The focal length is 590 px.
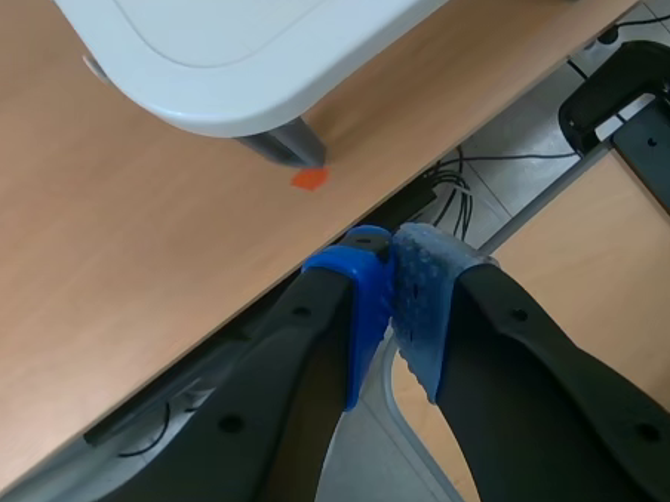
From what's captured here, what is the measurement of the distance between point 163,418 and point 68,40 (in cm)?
91.4

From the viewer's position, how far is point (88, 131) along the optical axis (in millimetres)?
498

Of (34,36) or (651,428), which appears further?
(34,36)

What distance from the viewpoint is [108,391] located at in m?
0.497

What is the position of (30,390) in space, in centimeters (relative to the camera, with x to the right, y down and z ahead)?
(-26.3, 12.0, 50.5)

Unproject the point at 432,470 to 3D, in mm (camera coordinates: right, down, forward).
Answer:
(71, 160, 428)

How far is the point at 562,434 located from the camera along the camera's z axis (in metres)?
0.073

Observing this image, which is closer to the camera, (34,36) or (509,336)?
(509,336)

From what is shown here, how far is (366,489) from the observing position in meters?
1.226

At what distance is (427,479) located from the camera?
3.956 ft

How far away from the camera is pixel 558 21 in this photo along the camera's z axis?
1.406ft

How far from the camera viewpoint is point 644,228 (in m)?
0.408

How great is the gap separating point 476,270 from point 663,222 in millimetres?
367

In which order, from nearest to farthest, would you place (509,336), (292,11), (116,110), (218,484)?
(218,484)
(509,336)
(292,11)
(116,110)

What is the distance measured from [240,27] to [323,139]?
231 mm

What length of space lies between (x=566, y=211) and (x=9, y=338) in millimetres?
470

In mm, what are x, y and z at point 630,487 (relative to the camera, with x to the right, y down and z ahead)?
(31, 25, 61)

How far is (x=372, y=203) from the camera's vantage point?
0.457 metres

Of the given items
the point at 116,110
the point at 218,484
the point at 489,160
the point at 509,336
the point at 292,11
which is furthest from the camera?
the point at 489,160

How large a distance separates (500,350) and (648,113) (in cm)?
38.7

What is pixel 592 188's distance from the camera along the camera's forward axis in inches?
16.29

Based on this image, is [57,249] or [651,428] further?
[57,249]

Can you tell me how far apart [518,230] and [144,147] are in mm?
310
